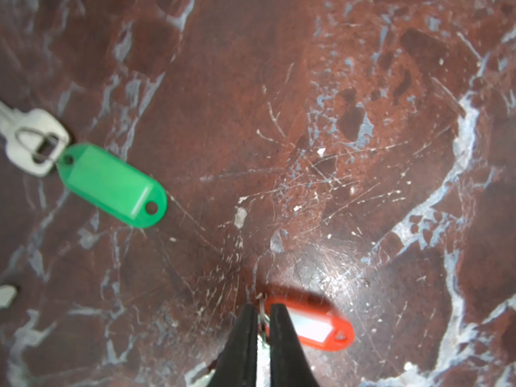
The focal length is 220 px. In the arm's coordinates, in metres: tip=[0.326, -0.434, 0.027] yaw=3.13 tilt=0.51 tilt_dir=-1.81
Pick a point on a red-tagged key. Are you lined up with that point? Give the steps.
Red-tagged key: pixel (313, 327)
Spot straight below the gripper: (259, 301)
Error right in the picture ≈ 0.025 m
Error up in the picture ≈ -0.010 m
Picture right, in the arm's axes = (cos(yaw), sin(yaw)) = (cos(3.13), sin(3.13)) = (-1.000, 0.012)
Picture up, in the arm's axes = (-sin(yaw), cos(yaw)) = (-0.012, -1.000)
Move = error right × picture right + error up × picture up = 0.025 × (-1.000, 0.012) + (-0.010) × (-0.012, -1.000) = (-0.025, 0.010) m
Target = tip + move = (0.326, -0.434) + (-0.025, 0.010) = (0.301, -0.424) m
Length of the move = √((-0.025)² + 0.010²) = 0.027 m
Lined up (within 0.02 m)? 0.027 ≥ 0.02, so no
